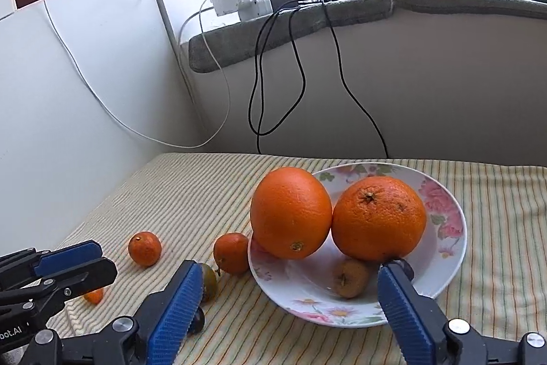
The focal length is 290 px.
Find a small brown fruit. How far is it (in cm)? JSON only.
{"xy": [349, 277], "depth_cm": 19.7}
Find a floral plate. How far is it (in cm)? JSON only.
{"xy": [446, 232], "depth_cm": 20.3}
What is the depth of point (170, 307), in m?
0.08
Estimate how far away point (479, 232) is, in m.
0.22
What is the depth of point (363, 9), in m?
0.36
